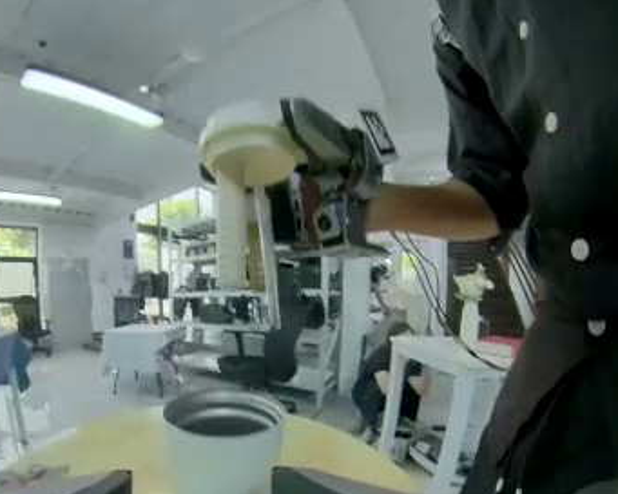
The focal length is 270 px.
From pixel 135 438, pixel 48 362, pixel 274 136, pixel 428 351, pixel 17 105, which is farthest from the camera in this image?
pixel 48 362

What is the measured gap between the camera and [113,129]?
267.9 centimetres

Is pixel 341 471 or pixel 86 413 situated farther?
pixel 86 413

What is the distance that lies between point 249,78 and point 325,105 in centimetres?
87.0

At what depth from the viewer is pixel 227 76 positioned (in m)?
2.447

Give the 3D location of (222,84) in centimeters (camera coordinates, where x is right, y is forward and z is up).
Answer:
(-70.3, 253.2, 159.6)

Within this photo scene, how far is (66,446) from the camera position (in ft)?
0.819

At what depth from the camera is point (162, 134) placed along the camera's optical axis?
2808 mm

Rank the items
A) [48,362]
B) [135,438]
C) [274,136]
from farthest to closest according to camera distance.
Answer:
1. [48,362]
2. [135,438]
3. [274,136]

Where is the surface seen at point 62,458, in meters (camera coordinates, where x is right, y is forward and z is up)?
(-0.363, 0.219, -0.315)

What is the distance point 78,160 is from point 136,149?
86.7 cm

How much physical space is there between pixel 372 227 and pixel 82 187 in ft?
15.203

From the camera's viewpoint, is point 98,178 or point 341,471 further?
point 98,178

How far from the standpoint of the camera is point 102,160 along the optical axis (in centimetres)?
319.9

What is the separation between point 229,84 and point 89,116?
1497 millimetres

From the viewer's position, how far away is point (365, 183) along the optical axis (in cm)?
28.5

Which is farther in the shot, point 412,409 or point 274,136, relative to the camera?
point 412,409

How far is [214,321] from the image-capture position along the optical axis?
3036mm

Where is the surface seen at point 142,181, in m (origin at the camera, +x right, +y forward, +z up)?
(-2.637, 4.137, 1.247)

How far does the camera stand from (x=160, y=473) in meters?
0.265

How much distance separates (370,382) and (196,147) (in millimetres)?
3112

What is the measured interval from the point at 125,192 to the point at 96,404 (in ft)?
11.794

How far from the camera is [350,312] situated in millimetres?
2844
